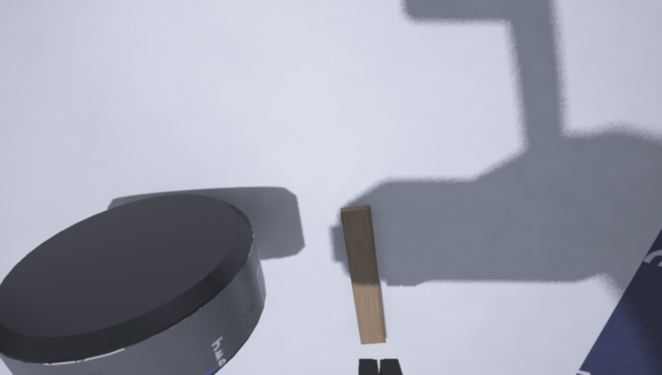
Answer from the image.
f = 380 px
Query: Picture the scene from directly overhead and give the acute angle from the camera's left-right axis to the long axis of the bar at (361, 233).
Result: Around 82°
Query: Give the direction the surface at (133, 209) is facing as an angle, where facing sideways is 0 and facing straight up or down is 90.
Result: Around 0°
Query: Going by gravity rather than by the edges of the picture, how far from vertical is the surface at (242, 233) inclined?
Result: Around 6°
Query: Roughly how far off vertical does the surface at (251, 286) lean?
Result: Around 7°
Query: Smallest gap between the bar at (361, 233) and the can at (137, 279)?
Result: Around 40 millimeters
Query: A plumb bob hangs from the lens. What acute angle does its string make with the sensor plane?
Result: Around 62°
